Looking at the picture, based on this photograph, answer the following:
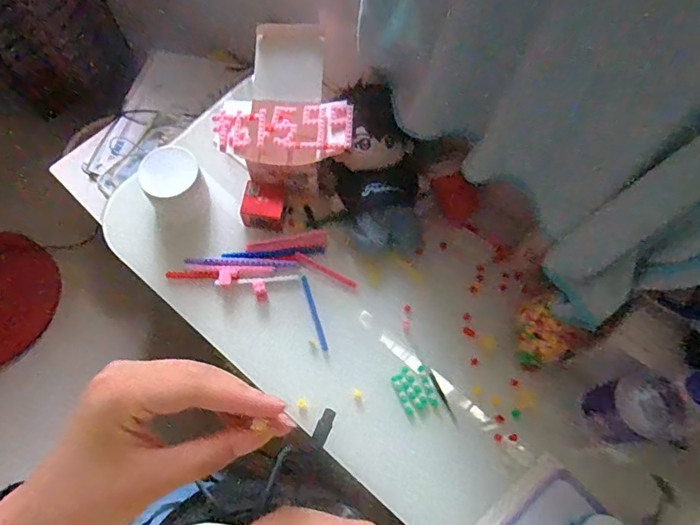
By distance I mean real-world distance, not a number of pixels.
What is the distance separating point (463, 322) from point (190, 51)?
78.9 centimetres

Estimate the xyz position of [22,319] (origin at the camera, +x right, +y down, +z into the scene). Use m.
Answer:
(-0.422, 0.074, 0.601)

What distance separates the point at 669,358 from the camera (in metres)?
0.497

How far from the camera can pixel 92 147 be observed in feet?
2.897

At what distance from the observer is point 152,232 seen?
629mm

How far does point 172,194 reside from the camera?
0.620 meters

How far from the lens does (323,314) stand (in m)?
0.623

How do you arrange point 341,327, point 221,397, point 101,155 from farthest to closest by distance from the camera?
point 101,155
point 341,327
point 221,397

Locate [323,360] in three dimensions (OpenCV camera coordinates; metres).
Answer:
(-0.033, 0.123, 0.605)

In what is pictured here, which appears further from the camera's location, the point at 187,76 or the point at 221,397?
the point at 187,76

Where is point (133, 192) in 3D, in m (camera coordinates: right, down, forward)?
(-0.287, -0.093, 0.627)

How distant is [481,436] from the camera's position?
57.2 centimetres

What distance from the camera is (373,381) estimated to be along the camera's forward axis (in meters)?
0.594

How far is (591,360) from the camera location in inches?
21.40

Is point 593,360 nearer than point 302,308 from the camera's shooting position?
Yes

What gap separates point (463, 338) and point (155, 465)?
45.2 cm

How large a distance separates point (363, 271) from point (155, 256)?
0.276 metres

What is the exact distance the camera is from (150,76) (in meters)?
0.962

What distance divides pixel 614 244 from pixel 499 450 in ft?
0.853

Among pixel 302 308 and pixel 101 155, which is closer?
pixel 302 308

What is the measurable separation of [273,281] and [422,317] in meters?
0.198

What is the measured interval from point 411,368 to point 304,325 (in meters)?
0.143

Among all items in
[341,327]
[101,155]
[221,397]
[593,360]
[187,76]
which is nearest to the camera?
[221,397]
